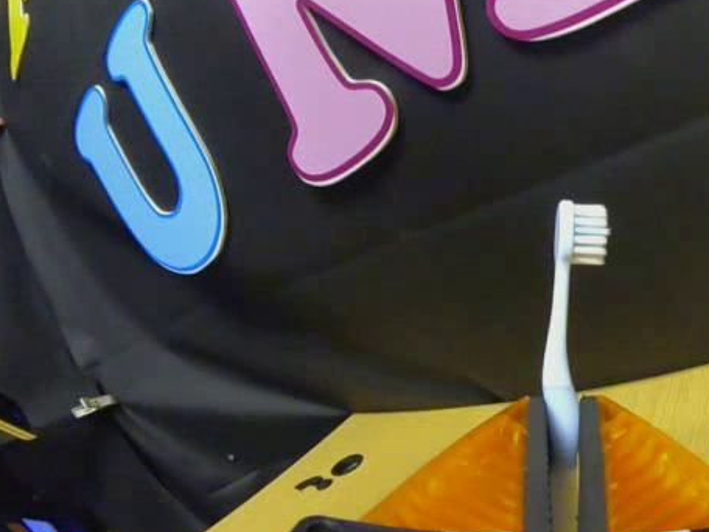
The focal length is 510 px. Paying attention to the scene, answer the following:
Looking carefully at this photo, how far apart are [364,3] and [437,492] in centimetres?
30.1

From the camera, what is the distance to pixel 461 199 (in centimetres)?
33.1

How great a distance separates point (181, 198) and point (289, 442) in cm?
52.3

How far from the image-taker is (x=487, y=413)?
1.678 ft

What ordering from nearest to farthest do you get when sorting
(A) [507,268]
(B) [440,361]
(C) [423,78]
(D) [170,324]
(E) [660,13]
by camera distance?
(E) [660,13] → (C) [423,78] → (A) [507,268] → (B) [440,361] → (D) [170,324]

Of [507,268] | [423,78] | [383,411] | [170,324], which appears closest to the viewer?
[423,78]

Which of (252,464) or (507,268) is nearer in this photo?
(507,268)

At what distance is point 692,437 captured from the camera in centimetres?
28.2

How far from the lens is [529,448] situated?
108 mm

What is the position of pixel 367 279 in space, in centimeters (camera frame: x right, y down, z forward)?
(1.1, 1.3, 44.5)

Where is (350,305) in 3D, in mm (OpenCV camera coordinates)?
(-5, 43, 491)

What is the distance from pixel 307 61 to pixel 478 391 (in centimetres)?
39.1

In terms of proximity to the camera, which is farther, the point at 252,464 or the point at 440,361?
the point at 252,464

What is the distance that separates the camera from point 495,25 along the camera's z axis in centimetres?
24.0

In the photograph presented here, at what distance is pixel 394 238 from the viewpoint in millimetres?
392

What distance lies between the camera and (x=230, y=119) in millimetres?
417

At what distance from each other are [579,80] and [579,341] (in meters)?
0.242

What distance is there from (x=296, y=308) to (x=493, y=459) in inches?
17.95

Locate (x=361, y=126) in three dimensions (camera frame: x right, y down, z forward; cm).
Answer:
(0.2, -10.6, 33.4)

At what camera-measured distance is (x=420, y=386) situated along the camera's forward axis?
55.7 centimetres

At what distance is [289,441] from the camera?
0.838 m

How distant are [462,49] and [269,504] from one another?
66.6cm
